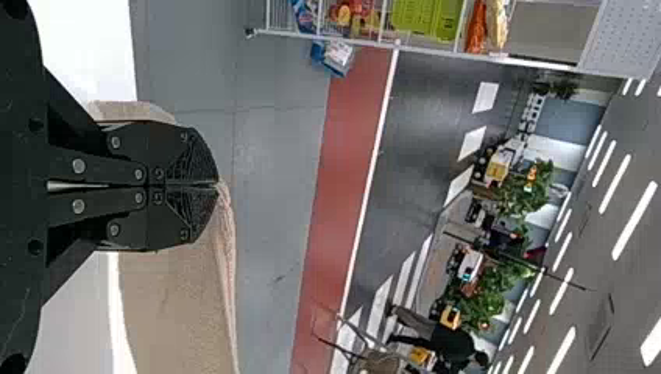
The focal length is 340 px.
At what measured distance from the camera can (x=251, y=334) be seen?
2.359m

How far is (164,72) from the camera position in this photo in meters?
1.263

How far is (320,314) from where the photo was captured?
3.268 m

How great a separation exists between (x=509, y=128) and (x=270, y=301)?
10.548 meters

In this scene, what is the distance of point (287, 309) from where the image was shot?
2676 mm

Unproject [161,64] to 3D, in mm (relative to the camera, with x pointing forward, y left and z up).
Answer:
(1242, 628, 449)

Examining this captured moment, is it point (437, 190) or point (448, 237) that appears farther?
point (448, 237)

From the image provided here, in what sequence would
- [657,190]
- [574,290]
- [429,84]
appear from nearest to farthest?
[429,84]
[657,190]
[574,290]

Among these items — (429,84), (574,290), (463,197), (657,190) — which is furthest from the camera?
(463,197)

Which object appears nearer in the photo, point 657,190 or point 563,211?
point 657,190

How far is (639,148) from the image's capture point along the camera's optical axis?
621.1 cm

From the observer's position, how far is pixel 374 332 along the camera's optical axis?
5.295 meters

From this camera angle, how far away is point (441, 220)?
21.962ft

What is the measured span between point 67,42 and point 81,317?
36.5cm

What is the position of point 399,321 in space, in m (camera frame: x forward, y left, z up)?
(6.027, -1.238, -2.442)

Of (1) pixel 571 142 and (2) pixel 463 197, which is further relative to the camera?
(1) pixel 571 142

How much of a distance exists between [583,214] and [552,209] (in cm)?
250.7

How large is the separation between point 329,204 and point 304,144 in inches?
27.81

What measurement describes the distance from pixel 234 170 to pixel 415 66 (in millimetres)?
2307

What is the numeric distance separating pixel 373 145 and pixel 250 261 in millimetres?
1520

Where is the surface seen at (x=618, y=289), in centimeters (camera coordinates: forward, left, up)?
(448.8, -386.0, -139.2)

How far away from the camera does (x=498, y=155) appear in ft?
27.714

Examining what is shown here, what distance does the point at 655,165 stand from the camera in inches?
201.12
